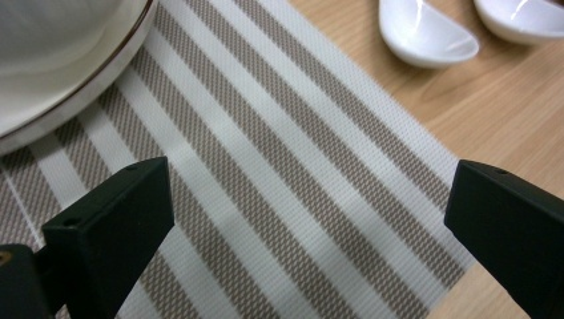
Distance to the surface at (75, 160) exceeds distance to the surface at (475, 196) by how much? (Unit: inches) 1.8 in.
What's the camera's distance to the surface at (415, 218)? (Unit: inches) 4.8 in.
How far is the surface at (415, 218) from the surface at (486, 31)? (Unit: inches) 5.0 in.
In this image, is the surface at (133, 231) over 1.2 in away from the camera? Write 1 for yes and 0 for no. 1
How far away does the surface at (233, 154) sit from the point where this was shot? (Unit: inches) 5.1 in.
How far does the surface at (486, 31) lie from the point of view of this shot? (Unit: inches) 6.6 in.
